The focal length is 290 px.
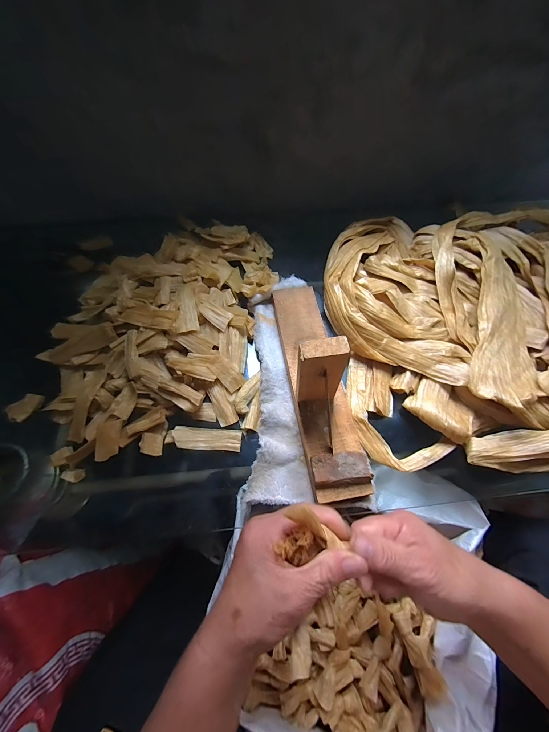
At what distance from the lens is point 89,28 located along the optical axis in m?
0.337

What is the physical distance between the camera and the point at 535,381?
325 millimetres

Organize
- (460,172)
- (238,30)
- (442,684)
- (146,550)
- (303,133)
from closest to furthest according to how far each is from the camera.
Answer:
(442,684)
(238,30)
(303,133)
(460,172)
(146,550)

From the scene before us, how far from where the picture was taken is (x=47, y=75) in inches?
14.55

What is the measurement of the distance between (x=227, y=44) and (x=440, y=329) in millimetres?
428

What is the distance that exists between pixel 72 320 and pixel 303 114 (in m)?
0.435

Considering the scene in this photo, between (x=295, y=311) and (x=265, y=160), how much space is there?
0.828 feet

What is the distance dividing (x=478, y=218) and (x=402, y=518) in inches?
19.13

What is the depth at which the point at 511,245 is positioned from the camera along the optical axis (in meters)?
0.433

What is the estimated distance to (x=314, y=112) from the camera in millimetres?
412

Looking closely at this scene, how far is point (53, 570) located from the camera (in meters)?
0.340

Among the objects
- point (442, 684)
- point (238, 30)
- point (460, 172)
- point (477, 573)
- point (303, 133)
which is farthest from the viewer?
point (460, 172)

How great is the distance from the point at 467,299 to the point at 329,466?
312mm

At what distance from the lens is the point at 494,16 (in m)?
0.354

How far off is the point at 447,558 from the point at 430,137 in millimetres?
562

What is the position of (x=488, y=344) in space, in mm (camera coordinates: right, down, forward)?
(257, -26, 350)

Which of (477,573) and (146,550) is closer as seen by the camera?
(477,573)

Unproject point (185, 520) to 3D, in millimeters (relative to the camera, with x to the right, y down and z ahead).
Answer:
(-201, 350, 658)

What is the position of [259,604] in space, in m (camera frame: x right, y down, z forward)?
(-0.010, 0.160, 0.196)

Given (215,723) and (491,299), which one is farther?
(491,299)

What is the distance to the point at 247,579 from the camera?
20.6 centimetres

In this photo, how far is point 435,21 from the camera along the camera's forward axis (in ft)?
1.131
